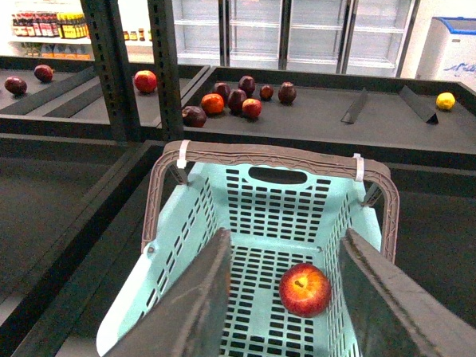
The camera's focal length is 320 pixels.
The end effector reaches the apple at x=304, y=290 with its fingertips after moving 2.6 in right, 13.2 in down and 9.9 in forward.
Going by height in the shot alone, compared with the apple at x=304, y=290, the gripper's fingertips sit higher.
